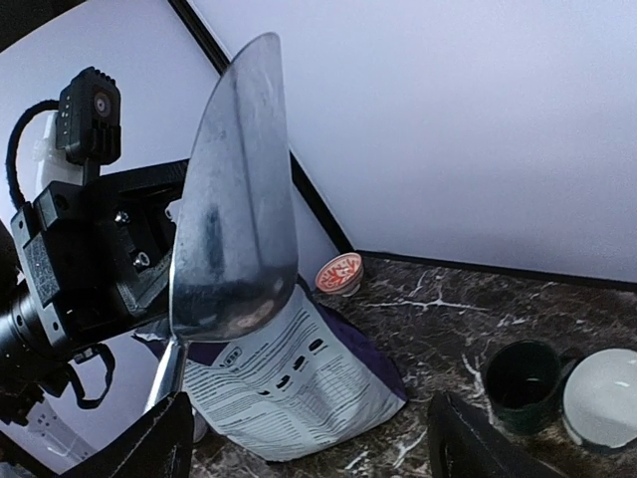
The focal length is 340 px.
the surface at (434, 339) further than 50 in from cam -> no
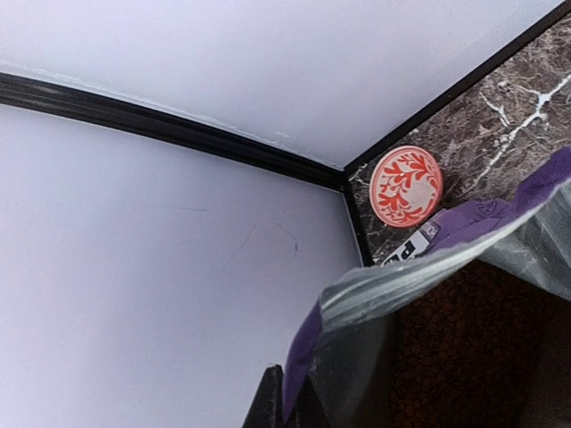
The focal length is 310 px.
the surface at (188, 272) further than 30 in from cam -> no
